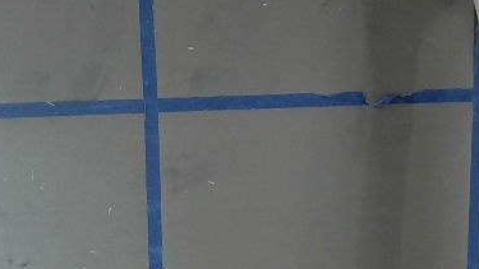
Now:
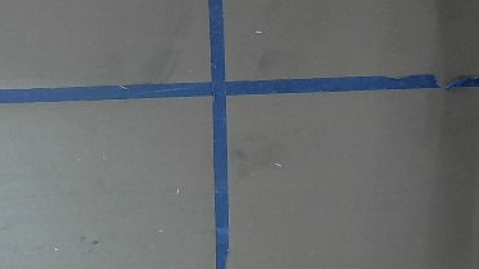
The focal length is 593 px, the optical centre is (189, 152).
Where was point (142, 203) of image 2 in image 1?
[72, 223]
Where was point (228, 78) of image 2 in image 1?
[160, 95]
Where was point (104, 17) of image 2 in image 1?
[30, 31]
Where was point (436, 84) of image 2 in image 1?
[365, 102]
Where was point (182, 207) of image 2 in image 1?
[114, 226]
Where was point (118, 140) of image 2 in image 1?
[46, 159]
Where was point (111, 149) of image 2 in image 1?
[40, 168]
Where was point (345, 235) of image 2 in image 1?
[279, 251]
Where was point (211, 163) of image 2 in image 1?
[143, 182]
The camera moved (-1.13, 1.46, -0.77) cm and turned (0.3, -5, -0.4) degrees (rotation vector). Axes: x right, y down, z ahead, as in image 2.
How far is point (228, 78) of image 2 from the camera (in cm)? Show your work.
Match in image 1: (160, 95)
Lens distortion: small
Corrected for the turn = (160, 95) rotated by (-0.3, 5, 0.4) degrees = (212, 98)
Disparity in y = 98 - 78 = 20 px
Pixels from centre = 98 - 152 = -54 px
Depth = (focal length × move down - pixels from centre × move ahead) / disparity = (593 × 1.46 - (-54) × (-0.77)) / 20 = (865.78 - 41.58) / 20 = 824.2 / 20 = 41.2 cm
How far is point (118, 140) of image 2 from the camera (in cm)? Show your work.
Match in image 1: (46, 159)
Lens distortion: small
Corrected for the turn = (46, 159) rotated by (-0.3, 5, 0.4) degrees = (100, 161)
Disparity in y = 161 - 140 = 21 px
Pixels from centre = 161 - 152 = 9 px
Depth = (focal length × move down - pixels from centre × move ahead) / disparity = (593 × 1.46 - 9 × (-0.77)) / 21 = (865.78 - (-6.93)) / 21 = 872.71 / 21 = 41.6 cm
